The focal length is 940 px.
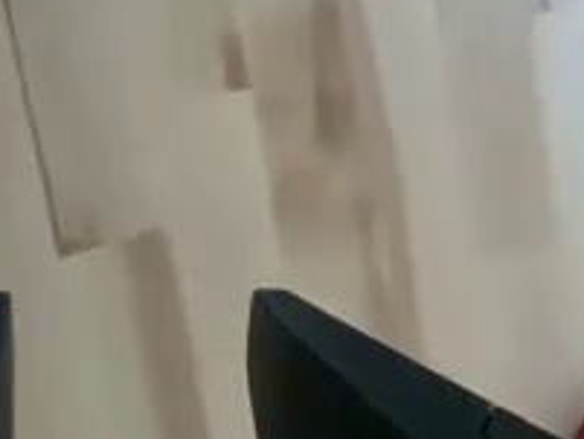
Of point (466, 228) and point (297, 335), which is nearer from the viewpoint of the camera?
point (297, 335)

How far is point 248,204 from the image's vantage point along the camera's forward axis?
0.37 metres

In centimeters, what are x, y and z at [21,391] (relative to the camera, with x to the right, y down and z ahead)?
(-9.7, 6.3, 33.5)

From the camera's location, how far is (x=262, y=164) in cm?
37.4

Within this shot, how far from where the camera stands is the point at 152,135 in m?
0.35

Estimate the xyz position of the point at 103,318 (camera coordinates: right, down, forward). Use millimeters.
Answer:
(-70, 37, 348)

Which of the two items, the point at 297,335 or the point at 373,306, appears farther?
the point at 373,306

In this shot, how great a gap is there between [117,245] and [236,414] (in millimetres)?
85

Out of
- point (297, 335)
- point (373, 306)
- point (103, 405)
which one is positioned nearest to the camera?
point (297, 335)

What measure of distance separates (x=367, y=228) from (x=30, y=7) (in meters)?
0.16

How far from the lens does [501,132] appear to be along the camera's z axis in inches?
16.85

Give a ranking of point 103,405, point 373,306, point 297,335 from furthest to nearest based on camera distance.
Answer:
point 373,306 → point 103,405 → point 297,335

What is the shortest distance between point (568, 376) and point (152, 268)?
20.5 cm

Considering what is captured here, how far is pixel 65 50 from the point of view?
0.33 meters

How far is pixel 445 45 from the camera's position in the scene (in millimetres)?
410

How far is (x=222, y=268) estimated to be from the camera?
37.0cm

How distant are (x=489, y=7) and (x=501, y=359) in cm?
14.9

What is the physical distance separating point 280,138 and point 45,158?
0.311 feet

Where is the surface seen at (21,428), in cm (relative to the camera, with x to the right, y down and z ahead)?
(-9.8, 7.7, 33.7)

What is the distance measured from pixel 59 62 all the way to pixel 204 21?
59mm

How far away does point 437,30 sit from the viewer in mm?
407

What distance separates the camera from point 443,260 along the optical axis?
421 mm

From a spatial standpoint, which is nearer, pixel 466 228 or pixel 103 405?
pixel 103 405
